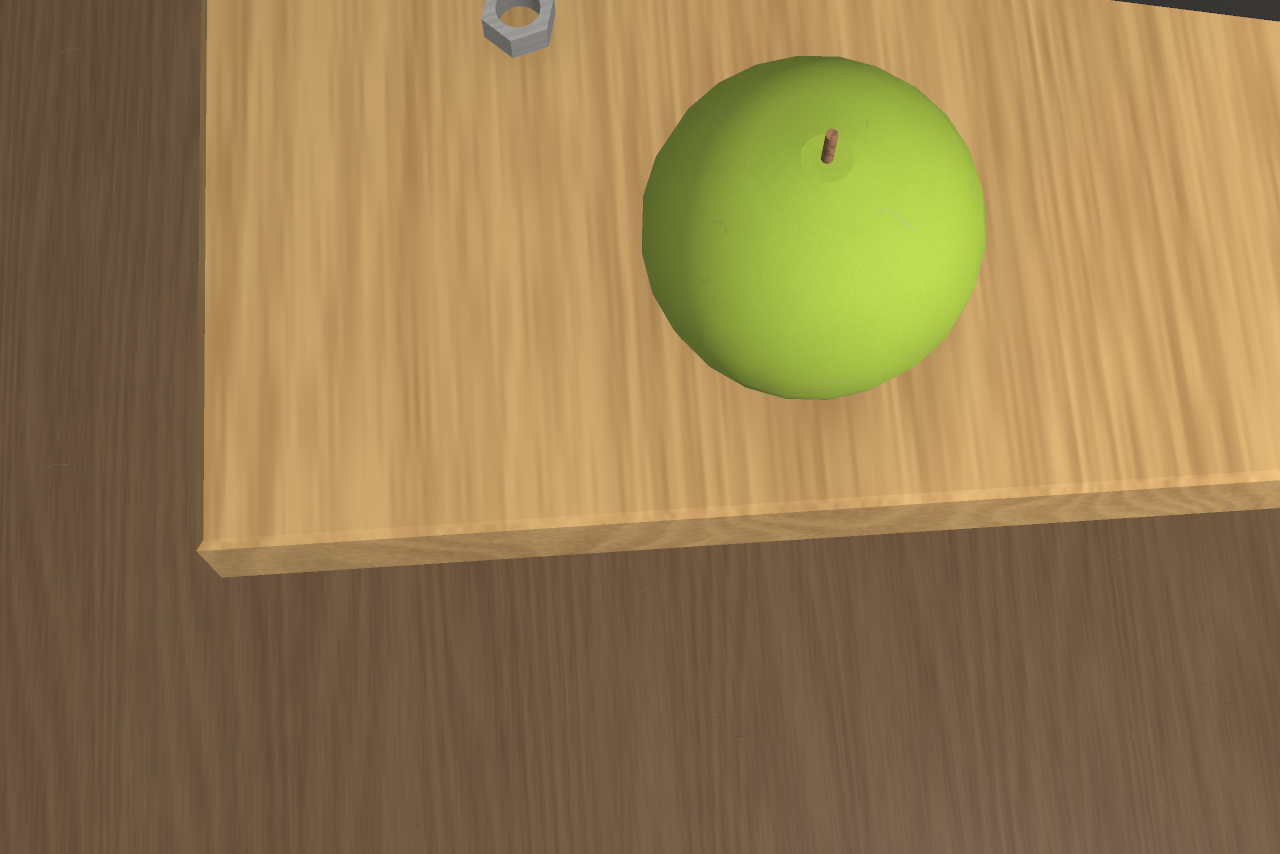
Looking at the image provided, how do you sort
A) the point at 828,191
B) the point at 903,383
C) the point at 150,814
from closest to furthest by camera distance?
the point at 828,191 < the point at 903,383 < the point at 150,814

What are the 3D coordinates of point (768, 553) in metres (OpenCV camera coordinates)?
(0.086, 0.085, 1.217)

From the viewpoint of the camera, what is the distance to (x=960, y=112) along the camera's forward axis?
439 millimetres

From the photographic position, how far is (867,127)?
36.4cm

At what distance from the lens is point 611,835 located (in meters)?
1.16

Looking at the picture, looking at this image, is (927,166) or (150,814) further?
(150,814)

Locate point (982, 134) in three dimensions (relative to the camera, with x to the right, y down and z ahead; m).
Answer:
(0.082, -0.070, 0.437)

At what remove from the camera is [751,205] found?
361mm

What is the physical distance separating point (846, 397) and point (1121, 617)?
842mm

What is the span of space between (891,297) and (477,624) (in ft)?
2.85

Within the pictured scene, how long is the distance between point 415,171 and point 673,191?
0.09 meters

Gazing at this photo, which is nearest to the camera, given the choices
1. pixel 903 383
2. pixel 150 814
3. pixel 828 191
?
pixel 828 191

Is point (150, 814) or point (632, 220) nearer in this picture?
point (632, 220)

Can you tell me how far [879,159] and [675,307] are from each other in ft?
0.17

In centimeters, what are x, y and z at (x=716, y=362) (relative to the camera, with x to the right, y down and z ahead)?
(1.6, -1.4, 38.5)

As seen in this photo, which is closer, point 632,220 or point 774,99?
point 774,99

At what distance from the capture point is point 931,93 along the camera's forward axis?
0.44 m

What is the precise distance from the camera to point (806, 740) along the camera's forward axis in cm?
117.9

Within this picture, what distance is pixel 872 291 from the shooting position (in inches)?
14.23

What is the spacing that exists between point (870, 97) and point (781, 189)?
2.9 cm

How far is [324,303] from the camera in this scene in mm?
424

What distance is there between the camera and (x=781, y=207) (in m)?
0.36

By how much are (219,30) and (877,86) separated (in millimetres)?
171
